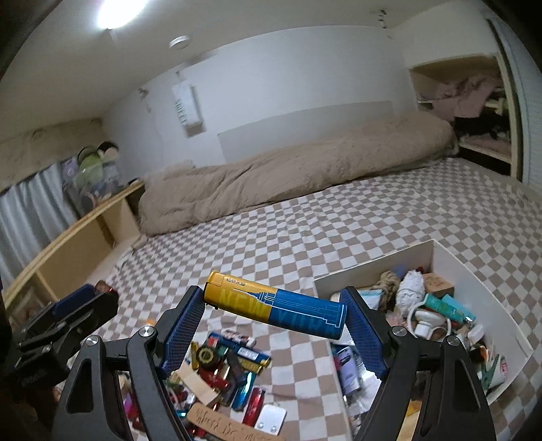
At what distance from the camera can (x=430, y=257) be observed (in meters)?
0.331

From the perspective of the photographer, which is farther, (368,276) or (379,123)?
(379,123)

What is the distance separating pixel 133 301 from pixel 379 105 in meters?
1.644

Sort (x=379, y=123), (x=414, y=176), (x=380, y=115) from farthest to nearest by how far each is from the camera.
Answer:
1. (x=380, y=115)
2. (x=379, y=123)
3. (x=414, y=176)

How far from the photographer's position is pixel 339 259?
0.531 metres

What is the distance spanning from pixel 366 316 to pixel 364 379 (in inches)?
8.46

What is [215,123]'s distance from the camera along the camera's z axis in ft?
3.610

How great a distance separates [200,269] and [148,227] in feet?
1.911

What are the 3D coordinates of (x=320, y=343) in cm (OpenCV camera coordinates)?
(8.8, 20.1, 34.0)

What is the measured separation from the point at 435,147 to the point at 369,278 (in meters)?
0.954

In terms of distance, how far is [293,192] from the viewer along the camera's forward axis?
965 mm

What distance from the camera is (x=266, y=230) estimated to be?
2.579 feet

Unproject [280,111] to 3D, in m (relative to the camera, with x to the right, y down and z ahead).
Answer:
(0.045, -0.714, 1.074)

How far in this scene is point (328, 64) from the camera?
3.033 ft

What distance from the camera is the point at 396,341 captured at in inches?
2.54

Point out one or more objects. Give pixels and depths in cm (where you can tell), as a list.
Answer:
- white container (481, 295)
- yellow-and-blue lighter (275, 310): 10.1 cm

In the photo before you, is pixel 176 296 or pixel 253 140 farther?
pixel 253 140

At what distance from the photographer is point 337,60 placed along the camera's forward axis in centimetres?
90.4
